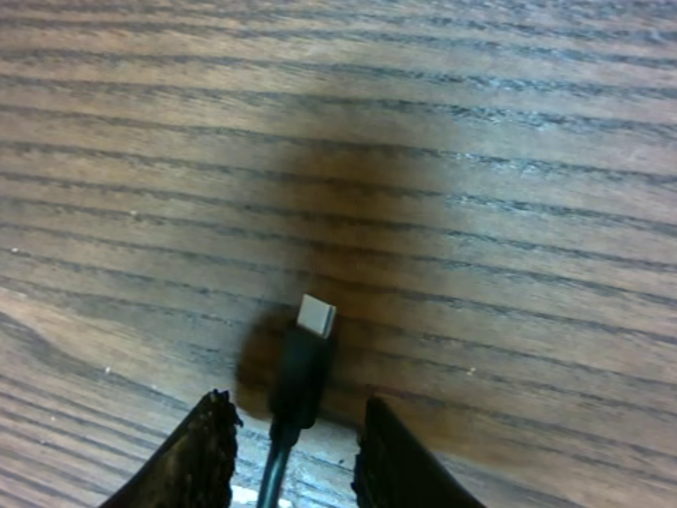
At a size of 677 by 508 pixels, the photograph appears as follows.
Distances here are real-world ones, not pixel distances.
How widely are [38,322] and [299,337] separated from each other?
2.56 inches

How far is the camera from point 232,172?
0.323 feet

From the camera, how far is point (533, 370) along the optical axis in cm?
9.9

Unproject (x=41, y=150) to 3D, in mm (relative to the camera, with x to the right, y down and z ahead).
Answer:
(-69, -24, 101)

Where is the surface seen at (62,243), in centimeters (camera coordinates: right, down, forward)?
(-6.5, -0.3, 10.3)

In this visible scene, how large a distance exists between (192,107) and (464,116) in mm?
57

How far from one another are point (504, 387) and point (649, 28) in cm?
7.5

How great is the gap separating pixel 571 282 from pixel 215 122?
8.2 cm

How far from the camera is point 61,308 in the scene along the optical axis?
0.345 ft

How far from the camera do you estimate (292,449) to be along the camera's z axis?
105mm

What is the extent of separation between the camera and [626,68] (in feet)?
0.299

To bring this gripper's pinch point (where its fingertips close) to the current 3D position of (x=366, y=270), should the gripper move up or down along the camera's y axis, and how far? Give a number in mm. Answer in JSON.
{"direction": "up", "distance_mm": 31}

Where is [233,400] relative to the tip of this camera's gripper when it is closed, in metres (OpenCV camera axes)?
(-0.017, -0.001, 0.010)

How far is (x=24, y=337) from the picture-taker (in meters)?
0.107

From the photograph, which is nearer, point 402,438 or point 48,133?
point 402,438

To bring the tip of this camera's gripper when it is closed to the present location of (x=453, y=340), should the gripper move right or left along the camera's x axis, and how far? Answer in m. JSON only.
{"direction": "right", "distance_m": 0.032}

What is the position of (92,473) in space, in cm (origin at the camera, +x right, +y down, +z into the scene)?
(-6.2, 5.5, 11.0)

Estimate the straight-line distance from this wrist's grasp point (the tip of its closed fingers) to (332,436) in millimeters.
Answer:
13

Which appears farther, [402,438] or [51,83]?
[51,83]

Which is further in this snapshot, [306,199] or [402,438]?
[306,199]

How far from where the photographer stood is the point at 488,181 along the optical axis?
9.5 cm

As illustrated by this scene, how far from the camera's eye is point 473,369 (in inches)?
3.93

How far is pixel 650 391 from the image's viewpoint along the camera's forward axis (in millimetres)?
98

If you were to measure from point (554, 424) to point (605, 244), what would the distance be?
0.039 meters
